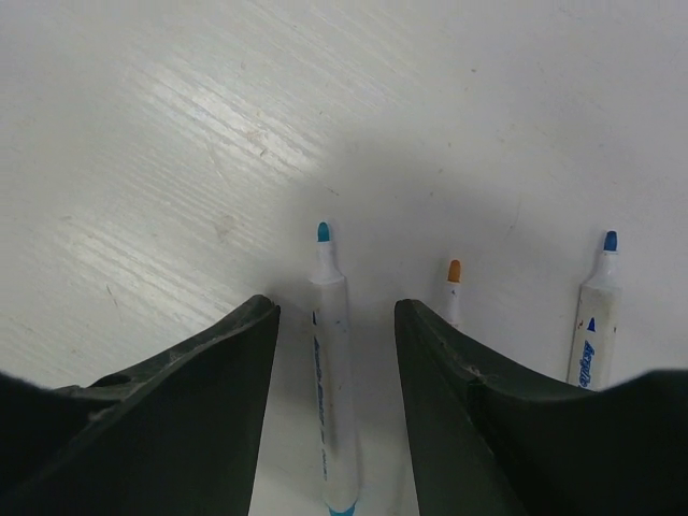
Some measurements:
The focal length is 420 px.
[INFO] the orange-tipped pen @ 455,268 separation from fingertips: 4 cm
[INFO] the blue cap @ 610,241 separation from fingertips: 10 cm
